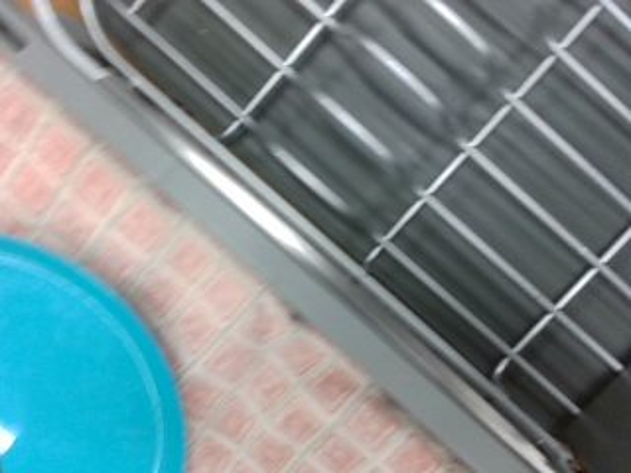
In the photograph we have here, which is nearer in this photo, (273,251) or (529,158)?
(273,251)

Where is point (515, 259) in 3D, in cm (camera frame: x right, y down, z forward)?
(9.7, 1.2, 31.0)

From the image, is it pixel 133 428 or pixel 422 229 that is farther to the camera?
pixel 422 229

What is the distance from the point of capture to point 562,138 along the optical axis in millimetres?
303

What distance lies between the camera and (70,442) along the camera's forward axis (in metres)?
0.27

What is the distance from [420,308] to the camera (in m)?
0.31

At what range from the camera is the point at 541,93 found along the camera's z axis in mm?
301

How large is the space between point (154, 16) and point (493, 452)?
0.26 m

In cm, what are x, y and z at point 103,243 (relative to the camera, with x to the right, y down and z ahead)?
(-9.2, 0.3, 25.1)

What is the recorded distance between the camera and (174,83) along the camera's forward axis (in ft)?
1.02

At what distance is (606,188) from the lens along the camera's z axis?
295mm

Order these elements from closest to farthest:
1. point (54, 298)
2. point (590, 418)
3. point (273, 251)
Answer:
point (273, 251) < point (54, 298) < point (590, 418)

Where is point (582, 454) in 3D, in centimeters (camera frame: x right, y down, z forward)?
(11.3, 9.6, 26.6)

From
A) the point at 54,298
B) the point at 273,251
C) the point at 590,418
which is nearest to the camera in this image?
the point at 273,251

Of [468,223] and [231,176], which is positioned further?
[468,223]

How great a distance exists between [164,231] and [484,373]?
17.5 cm

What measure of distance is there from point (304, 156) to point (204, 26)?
84 millimetres

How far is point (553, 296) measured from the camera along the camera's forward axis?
30.9cm

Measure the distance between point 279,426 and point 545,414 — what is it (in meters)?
0.14

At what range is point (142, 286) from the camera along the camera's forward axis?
25.6 centimetres

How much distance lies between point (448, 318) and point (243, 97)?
156 millimetres

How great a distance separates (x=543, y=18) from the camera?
29.9 centimetres

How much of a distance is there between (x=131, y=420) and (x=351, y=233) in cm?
13.7
